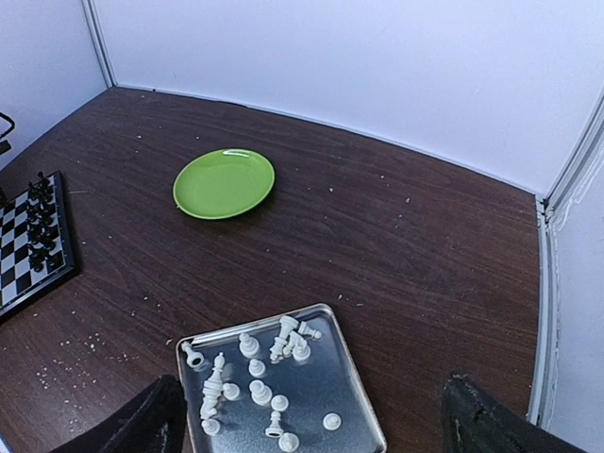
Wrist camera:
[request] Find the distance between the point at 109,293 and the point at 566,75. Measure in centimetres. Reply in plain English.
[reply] The real-world distance between the point at 109,293 and the point at 566,75 is approximately 71.1 centimetres.
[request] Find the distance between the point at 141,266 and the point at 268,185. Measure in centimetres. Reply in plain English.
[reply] The real-world distance between the point at 141,266 and the point at 268,185 is approximately 20.7 centimetres.
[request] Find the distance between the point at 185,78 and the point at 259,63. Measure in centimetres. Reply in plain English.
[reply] The real-world distance between the point at 185,78 and the point at 259,63 is approximately 23.2 centimetres.
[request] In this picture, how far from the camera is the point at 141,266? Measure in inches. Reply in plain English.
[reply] The distance between the lens and the point at 141,266 is 14.6 inches.
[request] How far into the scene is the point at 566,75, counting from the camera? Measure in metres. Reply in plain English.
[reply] The distance between the lens and the point at 566,75 is 0.334 metres.
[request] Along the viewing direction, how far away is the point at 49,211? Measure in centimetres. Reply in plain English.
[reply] The distance between the lens and the point at 49,211 is 41.6 centimetres.
